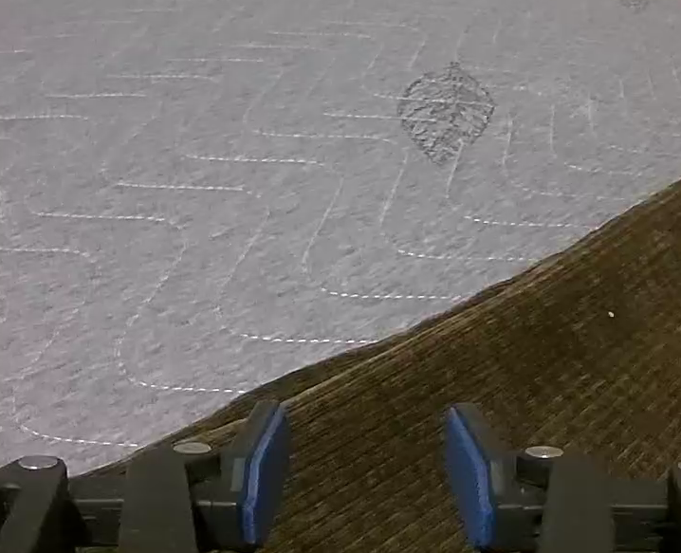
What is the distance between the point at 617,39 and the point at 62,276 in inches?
23.58

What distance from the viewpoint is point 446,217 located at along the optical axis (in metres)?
0.410

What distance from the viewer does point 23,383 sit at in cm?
30.0

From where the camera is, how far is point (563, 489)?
3.68 inches

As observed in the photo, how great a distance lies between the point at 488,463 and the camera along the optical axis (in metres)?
0.110

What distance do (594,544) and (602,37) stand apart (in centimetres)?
71.3

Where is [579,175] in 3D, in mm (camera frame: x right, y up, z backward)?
(159, 67, -455)

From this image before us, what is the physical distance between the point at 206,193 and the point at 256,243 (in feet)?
0.192

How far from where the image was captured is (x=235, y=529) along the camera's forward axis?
0.318 feet

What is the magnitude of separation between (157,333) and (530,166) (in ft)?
0.884

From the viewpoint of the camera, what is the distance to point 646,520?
0.091 metres

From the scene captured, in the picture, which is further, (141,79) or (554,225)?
(141,79)

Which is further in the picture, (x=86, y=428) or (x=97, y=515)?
(x=86, y=428)

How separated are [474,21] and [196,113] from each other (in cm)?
33.0

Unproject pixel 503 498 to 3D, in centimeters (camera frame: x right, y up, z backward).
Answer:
(2.4, -3.3, -10.1)

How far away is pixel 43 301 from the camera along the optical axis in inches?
13.42

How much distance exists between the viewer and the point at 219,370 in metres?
0.315

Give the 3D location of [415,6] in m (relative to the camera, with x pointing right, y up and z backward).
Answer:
(0.077, 0.280, -0.699)

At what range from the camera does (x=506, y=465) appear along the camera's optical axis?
0.109 m

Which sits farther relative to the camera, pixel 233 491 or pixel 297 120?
pixel 297 120

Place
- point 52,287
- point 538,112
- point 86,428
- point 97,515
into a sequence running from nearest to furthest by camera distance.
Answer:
point 97,515 < point 86,428 < point 52,287 < point 538,112

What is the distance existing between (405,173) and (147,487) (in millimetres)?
372

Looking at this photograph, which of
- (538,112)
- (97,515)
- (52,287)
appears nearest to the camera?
(97,515)
